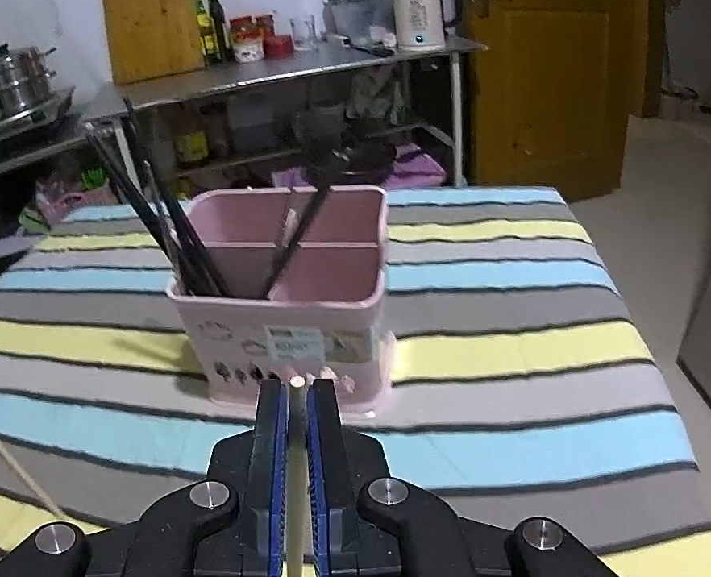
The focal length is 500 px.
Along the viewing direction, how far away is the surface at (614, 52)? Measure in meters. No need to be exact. 1.6 m
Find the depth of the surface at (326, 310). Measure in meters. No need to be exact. 0.3 m
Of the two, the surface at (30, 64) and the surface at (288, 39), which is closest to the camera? The surface at (30, 64)
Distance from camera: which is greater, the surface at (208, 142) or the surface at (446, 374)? The surface at (208, 142)
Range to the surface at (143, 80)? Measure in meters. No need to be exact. 1.4 m
